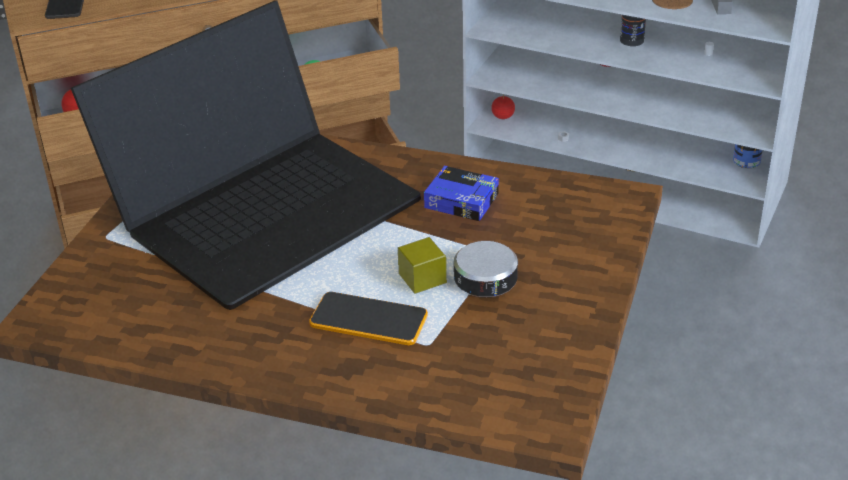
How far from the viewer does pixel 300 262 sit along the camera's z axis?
172.8 centimetres

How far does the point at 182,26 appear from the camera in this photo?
2843 millimetres

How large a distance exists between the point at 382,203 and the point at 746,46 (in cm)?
146.8

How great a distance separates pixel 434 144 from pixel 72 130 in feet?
3.47

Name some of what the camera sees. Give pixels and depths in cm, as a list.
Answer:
- box (461,193): 181.7 cm
- cube (422,265): 166.3 cm

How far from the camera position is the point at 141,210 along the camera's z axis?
71.05 inches

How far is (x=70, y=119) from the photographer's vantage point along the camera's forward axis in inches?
107.01

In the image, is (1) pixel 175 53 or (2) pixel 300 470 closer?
(1) pixel 175 53

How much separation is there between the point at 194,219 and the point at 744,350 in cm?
142.2

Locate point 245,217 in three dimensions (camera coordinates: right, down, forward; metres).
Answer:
(-0.254, -0.032, 1.812)

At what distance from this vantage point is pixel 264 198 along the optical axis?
1.85 m

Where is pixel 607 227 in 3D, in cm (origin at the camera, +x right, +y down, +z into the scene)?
(25.8, -1.8, 179.2)

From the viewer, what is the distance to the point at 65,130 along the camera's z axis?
2.73 metres

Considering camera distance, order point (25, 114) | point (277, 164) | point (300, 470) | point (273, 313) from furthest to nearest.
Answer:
point (25, 114) > point (300, 470) > point (277, 164) > point (273, 313)

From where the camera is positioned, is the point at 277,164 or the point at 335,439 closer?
the point at 277,164

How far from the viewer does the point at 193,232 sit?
5.870ft

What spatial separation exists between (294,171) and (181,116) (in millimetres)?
187

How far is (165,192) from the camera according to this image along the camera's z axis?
5.990 ft
